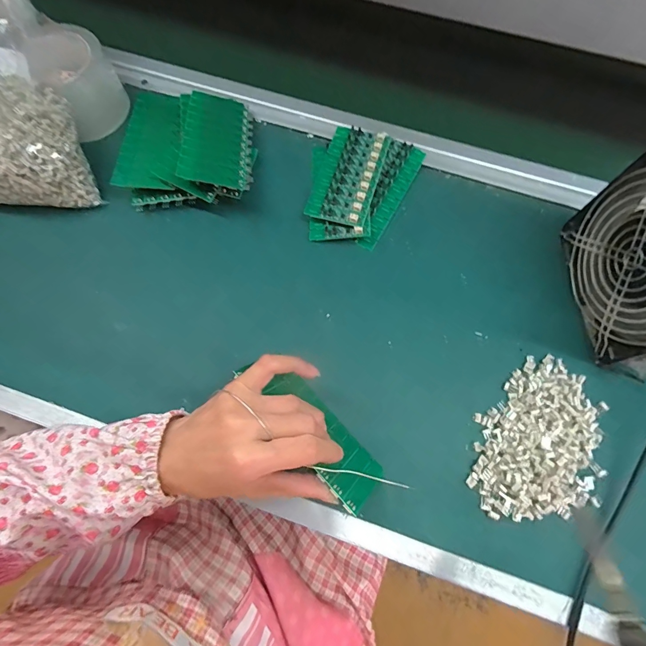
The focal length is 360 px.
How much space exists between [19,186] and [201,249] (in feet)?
0.58

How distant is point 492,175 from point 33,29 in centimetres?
48.3

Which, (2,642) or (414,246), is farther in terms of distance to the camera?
(414,246)

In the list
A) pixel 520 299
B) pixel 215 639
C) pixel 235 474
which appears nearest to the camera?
pixel 235 474

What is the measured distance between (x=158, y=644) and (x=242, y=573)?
0.14m

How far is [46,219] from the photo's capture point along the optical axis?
389 millimetres

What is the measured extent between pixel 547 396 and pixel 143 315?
1.552 ft

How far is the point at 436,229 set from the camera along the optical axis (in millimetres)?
386

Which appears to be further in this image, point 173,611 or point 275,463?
point 173,611

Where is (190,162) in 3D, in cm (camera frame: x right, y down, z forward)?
(-12.6, -15.2, 33.7)

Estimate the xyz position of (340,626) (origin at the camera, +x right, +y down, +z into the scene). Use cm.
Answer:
(1.8, 32.6, 38.1)

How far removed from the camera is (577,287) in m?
0.35

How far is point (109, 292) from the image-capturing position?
445 mm

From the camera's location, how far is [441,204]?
393mm

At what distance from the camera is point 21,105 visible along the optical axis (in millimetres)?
331

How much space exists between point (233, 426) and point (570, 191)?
0.41 meters

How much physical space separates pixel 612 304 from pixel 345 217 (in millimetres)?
252

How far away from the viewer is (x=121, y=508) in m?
0.23

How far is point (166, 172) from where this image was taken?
0.38 metres

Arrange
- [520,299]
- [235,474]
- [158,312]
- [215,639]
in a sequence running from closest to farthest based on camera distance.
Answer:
[235,474], [215,639], [520,299], [158,312]

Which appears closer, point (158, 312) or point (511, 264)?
point (511, 264)

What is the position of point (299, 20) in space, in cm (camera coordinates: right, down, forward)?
(-4.7, -59.8, 70.3)

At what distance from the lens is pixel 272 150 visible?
1.319 feet
